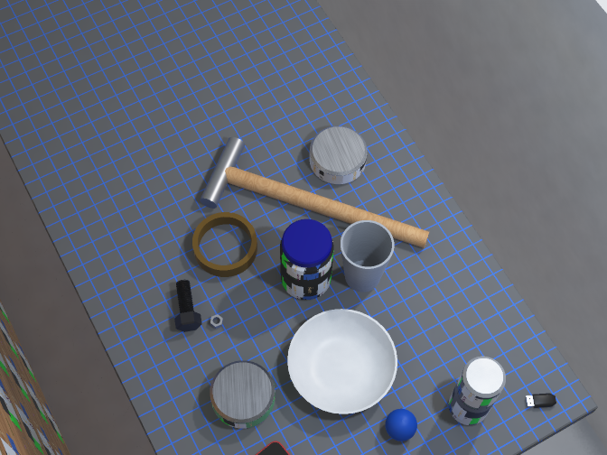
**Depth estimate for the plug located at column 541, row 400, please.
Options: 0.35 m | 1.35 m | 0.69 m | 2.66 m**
1.35 m

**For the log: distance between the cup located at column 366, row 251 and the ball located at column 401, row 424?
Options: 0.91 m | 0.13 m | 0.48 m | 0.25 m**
0.25 m

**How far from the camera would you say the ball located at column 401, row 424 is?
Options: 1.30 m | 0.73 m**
1.30 m

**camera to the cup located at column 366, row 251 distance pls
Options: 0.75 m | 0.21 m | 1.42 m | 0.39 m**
1.42 m

